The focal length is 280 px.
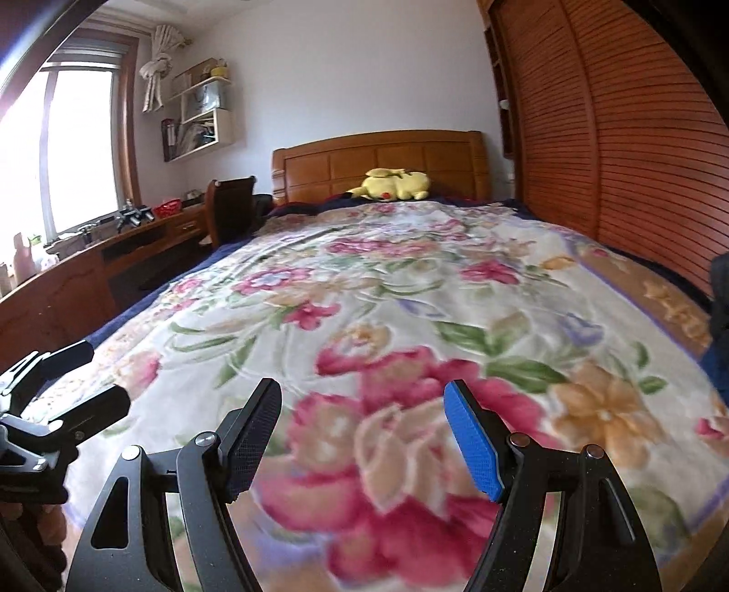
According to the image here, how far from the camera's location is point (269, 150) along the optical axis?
168.3cm

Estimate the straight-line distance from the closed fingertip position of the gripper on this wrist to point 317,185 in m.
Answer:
1.802

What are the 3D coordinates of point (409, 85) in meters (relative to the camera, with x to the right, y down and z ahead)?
(0.302, -1.527, 1.440)

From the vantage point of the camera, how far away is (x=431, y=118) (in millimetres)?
1536

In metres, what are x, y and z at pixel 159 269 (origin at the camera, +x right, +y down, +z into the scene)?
(-1.234, -0.246, 1.343)

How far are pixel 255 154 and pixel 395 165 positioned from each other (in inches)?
39.53

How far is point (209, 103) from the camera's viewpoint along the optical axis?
1433 millimetres

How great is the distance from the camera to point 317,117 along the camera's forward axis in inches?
62.08

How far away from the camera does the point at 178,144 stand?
4.936 feet

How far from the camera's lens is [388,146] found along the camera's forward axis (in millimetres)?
1595

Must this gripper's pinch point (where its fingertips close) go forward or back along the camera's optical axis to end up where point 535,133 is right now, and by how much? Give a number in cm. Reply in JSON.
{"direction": "forward", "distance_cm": 67.8}

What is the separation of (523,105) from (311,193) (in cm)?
135.9

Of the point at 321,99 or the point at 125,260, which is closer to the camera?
the point at 125,260

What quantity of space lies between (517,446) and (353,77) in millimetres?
2139

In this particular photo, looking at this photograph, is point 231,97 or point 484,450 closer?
point 484,450

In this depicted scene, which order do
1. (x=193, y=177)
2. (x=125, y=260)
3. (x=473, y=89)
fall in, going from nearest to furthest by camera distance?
(x=125, y=260)
(x=473, y=89)
(x=193, y=177)

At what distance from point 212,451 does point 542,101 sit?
49.18 inches

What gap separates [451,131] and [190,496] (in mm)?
2034

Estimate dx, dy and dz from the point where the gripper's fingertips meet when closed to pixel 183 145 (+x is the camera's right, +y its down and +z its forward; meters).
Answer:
(-1.383, -1.293, 1.406)

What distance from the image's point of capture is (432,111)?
1.514 metres

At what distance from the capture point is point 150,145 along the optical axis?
1.409m

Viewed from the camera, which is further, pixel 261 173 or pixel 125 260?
pixel 261 173

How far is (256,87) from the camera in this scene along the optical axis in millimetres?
1462

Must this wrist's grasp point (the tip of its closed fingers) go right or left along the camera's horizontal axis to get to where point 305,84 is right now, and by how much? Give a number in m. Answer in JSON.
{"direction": "left", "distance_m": 0.420}

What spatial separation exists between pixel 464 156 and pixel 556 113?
40.15 inches

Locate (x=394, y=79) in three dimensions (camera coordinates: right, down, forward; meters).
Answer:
(0.198, -1.574, 1.427)

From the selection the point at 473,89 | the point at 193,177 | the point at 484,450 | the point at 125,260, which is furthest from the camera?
the point at 193,177
